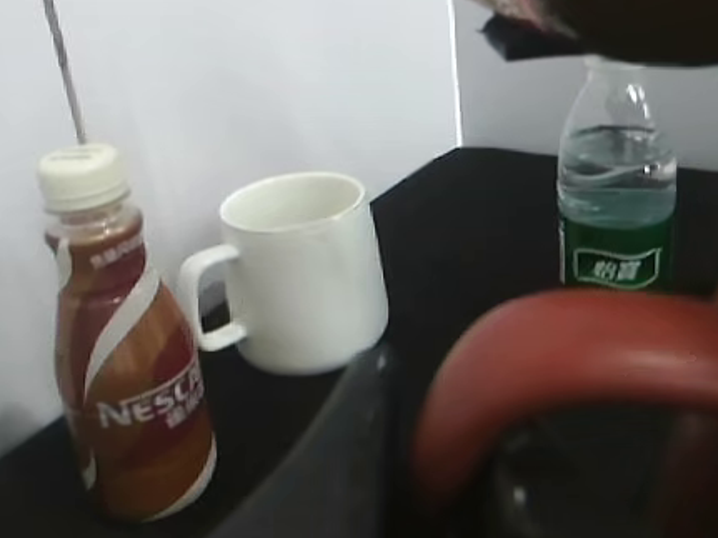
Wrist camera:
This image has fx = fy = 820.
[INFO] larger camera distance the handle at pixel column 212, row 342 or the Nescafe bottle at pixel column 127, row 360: handle
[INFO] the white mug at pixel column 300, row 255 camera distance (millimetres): 426
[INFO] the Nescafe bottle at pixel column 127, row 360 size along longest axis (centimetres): 16.1
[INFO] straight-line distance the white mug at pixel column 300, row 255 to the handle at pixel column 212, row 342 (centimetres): 6.8
